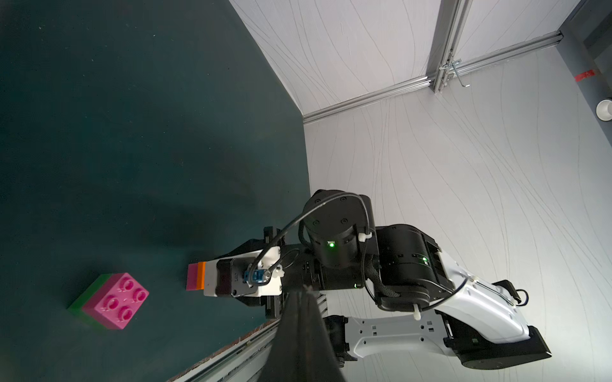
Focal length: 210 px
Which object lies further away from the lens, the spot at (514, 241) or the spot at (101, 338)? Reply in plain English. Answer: It would be the spot at (514, 241).
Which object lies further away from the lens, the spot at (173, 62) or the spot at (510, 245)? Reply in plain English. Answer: It would be the spot at (510, 245).
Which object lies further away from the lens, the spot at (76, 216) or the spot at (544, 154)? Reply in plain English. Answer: It would be the spot at (544, 154).
